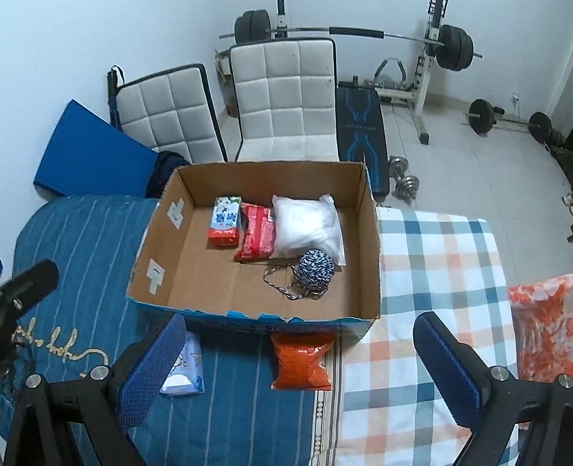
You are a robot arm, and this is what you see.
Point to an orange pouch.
column 301, row 362

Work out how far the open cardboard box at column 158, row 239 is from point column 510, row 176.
approximately 2.047 m

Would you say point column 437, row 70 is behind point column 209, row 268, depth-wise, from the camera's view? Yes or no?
yes

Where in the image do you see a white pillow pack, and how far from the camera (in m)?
column 307, row 228, 0.398 m

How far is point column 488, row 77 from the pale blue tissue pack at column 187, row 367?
approximately 2.540 m

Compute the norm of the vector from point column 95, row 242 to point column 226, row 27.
approximately 1.783 m

